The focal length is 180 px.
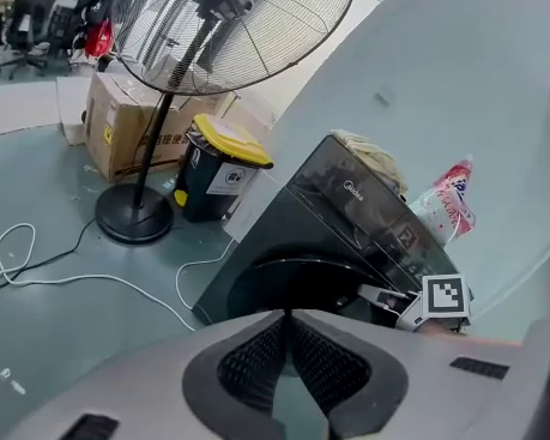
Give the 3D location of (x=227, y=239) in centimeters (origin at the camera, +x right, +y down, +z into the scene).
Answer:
(-30.3, 12.0, 112.0)

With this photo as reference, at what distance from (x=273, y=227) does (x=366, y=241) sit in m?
0.196

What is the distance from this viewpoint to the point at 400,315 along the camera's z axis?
0.215 m

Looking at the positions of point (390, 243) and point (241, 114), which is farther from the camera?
point (241, 114)

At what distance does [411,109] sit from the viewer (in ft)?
2.451

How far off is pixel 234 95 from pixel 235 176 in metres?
0.649

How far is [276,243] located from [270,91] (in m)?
1.103

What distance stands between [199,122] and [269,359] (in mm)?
967

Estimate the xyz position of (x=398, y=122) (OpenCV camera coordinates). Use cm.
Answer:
(66.6, -53.4, 79.5)

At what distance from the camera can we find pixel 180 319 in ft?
2.161

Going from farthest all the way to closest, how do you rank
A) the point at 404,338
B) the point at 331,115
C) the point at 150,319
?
the point at 331,115 > the point at 150,319 > the point at 404,338

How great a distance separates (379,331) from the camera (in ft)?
0.230

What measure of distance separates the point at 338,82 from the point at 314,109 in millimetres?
204

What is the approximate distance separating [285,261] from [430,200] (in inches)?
15.54

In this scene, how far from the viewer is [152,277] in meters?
0.706

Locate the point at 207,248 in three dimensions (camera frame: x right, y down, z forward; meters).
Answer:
(-0.380, 0.162, 0.986)

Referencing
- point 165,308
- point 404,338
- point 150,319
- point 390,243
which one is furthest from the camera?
point 165,308

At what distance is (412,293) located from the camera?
8.96 inches

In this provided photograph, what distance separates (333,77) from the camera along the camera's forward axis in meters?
0.799

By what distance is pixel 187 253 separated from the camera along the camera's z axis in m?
0.892

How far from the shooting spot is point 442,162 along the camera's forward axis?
787 mm

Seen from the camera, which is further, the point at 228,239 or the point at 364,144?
the point at 228,239

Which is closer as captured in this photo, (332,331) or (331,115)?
(332,331)
